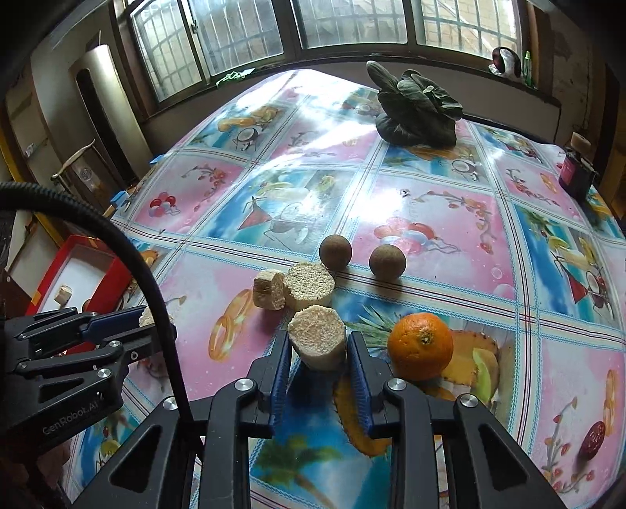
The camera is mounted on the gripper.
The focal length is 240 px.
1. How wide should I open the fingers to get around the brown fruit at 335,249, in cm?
2.1cm
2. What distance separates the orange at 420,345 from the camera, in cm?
9.7cm
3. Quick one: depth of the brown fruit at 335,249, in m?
0.149m
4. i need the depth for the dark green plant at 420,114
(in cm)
24.1cm
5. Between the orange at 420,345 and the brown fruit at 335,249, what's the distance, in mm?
78mm
